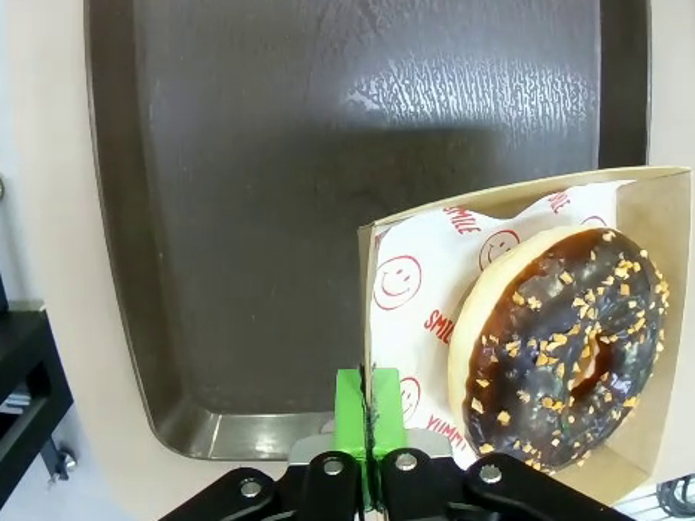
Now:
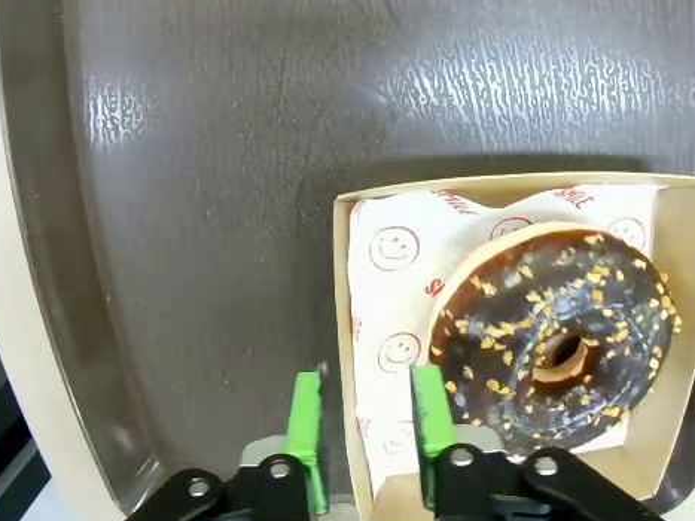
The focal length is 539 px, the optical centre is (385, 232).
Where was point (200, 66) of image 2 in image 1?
[246, 79]
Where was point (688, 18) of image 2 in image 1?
[589, 50]
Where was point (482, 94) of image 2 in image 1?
[444, 104]
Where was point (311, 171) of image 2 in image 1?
[325, 156]
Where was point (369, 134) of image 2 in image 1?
[366, 131]
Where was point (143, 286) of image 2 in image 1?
[191, 243]
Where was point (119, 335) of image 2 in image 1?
[166, 284]
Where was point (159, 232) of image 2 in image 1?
[208, 201]
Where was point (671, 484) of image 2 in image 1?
hidden
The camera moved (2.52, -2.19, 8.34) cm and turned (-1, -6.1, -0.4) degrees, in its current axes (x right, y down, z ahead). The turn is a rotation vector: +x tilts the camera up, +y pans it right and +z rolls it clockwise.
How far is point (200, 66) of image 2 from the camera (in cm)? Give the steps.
Same point in image 1: (246, 79)
Lens distortion: too large to triangulate
Estimated depth ≈ 18.2 cm
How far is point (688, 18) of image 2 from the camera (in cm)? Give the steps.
Same point in image 1: (589, 50)
Lens distortion: too large to triangulate
Estimated depth ≈ 17.1 cm
